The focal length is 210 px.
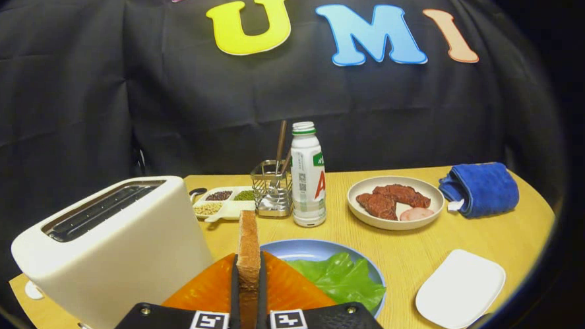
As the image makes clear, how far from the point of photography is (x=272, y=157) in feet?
2.414

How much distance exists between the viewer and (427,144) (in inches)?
25.80

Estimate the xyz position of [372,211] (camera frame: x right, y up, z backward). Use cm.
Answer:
(15.4, -9.8, -36.9)

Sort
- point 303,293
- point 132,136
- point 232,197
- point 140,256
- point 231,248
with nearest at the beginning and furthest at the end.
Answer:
point 303,293, point 140,256, point 231,248, point 232,197, point 132,136

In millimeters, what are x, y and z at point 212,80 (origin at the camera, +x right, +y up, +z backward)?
(-277, 353, -677)

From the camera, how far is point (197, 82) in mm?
681

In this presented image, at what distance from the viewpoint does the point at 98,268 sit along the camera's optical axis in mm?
81

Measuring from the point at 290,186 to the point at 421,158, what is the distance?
0.543 metres

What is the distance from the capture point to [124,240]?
0.114m

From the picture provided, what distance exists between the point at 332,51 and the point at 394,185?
0.517 m

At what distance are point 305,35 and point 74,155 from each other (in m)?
0.985

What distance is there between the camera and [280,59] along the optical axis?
2.097 ft

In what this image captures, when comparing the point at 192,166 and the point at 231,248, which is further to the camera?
the point at 192,166

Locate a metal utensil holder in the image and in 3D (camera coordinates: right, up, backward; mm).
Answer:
(272, 187), at (-40, -53, -420)

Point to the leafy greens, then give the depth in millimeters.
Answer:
[341,277], 220 millimeters

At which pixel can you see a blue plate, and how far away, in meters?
(308, 248), 0.294 meters

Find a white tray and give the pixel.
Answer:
(460, 288)

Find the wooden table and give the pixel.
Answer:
(417,240)

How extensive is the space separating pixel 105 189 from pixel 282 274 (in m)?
0.251

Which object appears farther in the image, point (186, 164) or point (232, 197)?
point (186, 164)

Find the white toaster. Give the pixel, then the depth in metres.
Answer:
(113, 243), 0.103 metres

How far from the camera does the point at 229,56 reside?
648 millimetres

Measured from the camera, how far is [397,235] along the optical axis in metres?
0.317
